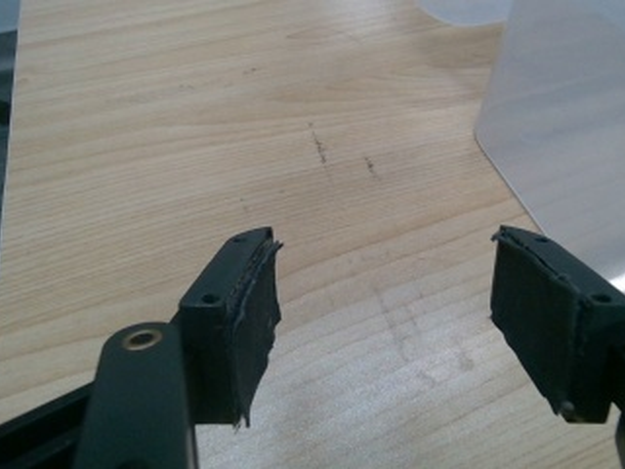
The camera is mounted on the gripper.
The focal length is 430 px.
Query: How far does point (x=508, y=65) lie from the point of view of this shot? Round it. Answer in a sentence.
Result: In this image, the depth of point (x=508, y=65) is roughly 17cm.
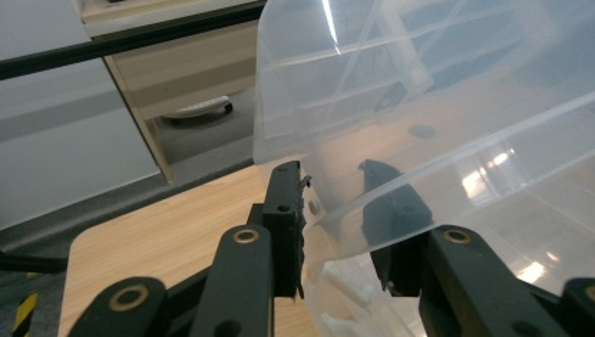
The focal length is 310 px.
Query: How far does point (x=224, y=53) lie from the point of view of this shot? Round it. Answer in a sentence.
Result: In this image, the depth of point (x=224, y=53) is roughly 132cm.
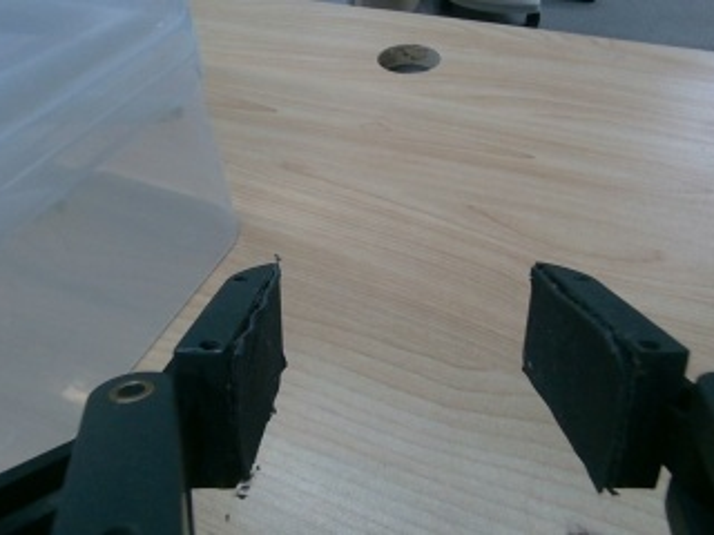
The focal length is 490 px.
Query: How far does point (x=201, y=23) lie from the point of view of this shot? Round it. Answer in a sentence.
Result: In this image, the depth of point (x=201, y=23) is roughly 45cm.
